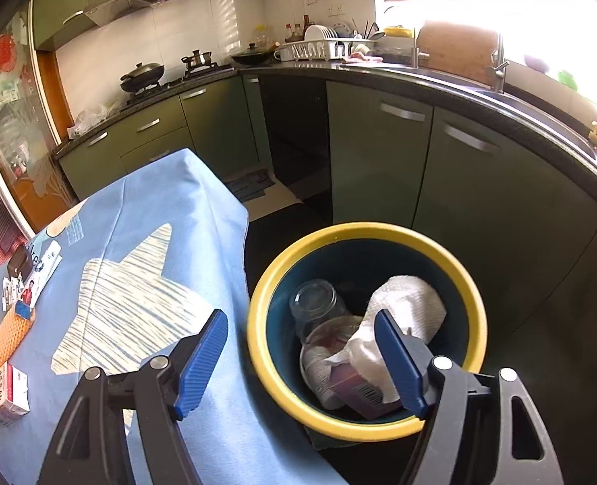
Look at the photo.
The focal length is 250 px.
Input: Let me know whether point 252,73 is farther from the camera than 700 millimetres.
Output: Yep
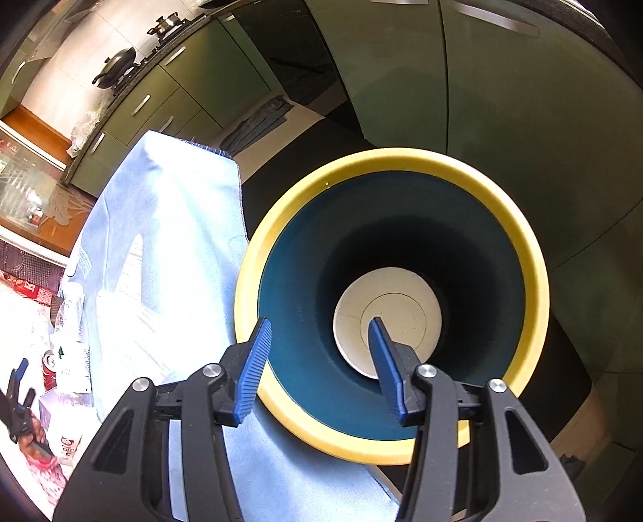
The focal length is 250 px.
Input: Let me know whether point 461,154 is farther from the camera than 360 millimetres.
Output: Yep
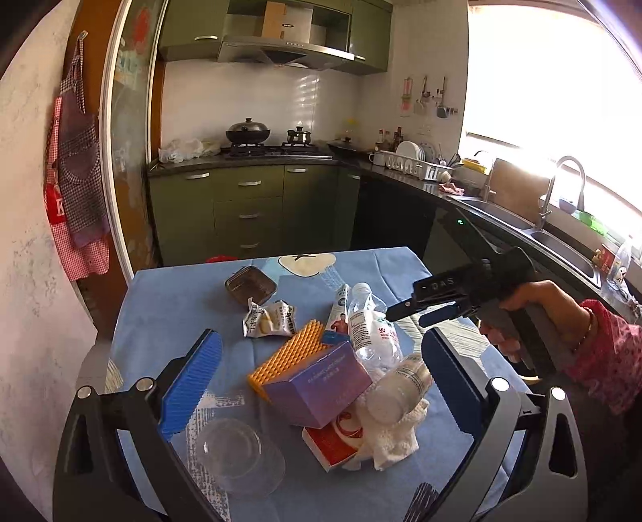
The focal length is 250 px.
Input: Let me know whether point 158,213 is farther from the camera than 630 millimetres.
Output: Yep
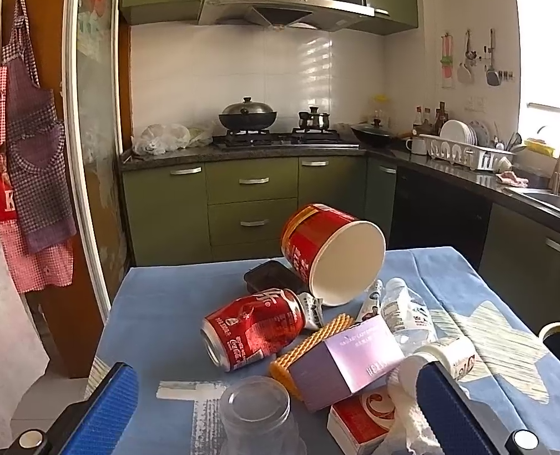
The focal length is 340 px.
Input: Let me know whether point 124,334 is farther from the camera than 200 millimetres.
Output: Yep
